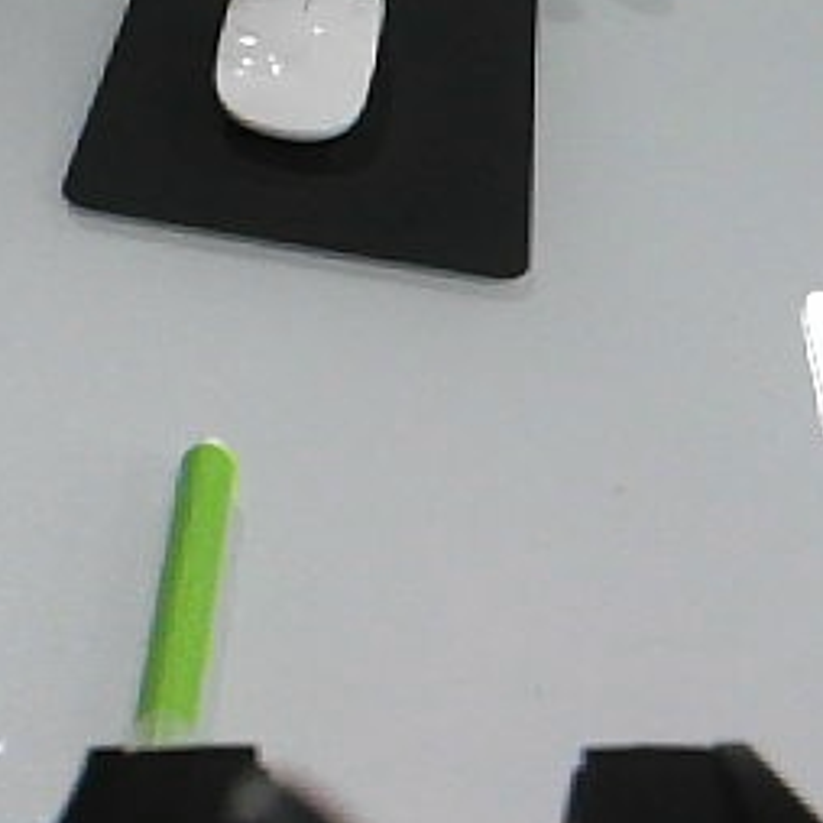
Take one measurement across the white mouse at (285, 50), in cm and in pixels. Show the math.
True size ≈ 5.8 cm
Opposite edges: (220, 34), (371, 71)
Apparent size = √((371 − 220)² + (71 − 34)²) = 155 px
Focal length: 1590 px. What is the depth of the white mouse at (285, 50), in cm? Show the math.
Distance from the camera = focal length × true size / apparent size = 1590 × 5.8 / 155 = 59.5 cm
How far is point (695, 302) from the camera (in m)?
0.56
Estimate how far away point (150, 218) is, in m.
0.55
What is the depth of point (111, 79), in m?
0.59
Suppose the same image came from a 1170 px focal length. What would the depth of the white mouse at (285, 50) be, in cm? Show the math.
Distance from the camera = focal length × true size / apparent size = 1170 × 5.8 / 155 = 43.8 cm
